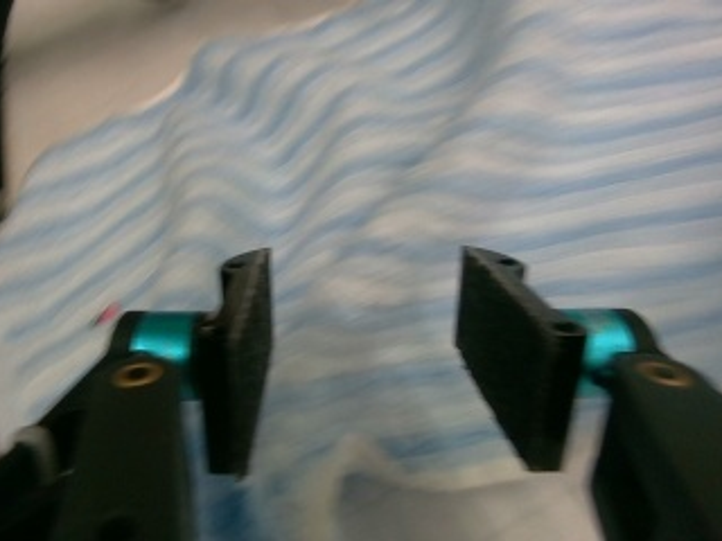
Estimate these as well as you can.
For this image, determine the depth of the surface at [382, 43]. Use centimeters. 22.8 cm
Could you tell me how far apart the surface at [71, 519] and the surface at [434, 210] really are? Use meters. 0.144 m
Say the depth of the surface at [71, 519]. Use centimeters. 4.2 cm
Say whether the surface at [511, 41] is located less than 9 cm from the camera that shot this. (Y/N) N
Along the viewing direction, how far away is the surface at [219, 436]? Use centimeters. 7.1 cm
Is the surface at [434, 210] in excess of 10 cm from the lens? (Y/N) Y
